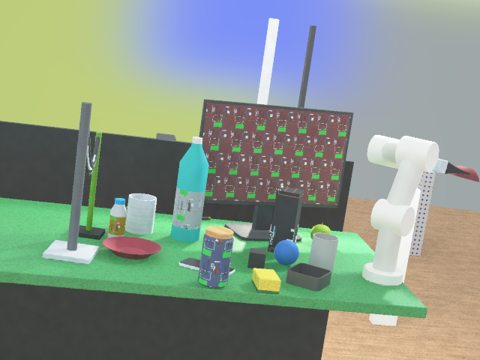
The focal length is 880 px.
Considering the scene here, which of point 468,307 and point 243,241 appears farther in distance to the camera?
point 468,307

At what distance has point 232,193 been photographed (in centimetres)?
278.1

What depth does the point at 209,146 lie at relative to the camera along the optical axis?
271.3cm

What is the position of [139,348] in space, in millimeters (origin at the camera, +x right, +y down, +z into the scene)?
(-373, 622, 3253)

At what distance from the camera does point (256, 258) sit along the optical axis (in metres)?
2.469

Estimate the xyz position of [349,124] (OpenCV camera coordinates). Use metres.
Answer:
(0.358, -0.183, 2.885)

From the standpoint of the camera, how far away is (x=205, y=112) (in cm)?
268.2

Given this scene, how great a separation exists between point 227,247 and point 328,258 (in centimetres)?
40.8

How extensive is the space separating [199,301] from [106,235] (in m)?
0.743

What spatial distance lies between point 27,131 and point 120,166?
0.339 metres

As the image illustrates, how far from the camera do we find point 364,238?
6135 millimetres

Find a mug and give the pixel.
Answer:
(140,214)

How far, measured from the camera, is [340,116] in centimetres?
286.5

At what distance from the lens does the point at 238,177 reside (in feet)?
9.108

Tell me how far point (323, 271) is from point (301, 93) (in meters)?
3.626

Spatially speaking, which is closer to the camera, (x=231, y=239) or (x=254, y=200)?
(x=231, y=239)

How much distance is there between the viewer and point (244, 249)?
265.6 cm

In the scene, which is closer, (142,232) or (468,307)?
(142,232)
